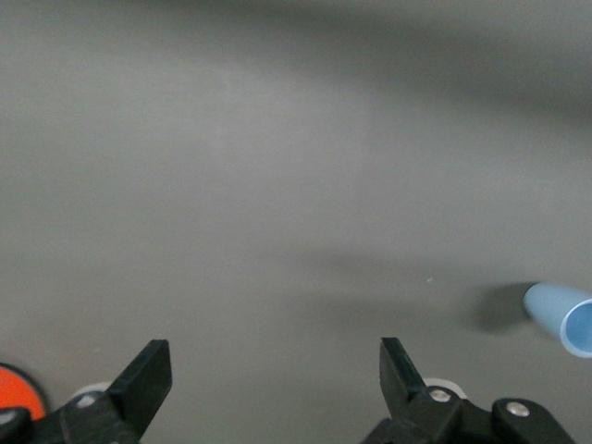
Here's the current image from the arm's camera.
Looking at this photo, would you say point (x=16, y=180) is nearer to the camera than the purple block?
I can't tell, because I don't see any purple block.
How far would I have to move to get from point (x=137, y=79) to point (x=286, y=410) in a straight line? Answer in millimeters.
About 569 mm.
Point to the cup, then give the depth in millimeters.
(x=563, y=317), 467 mm
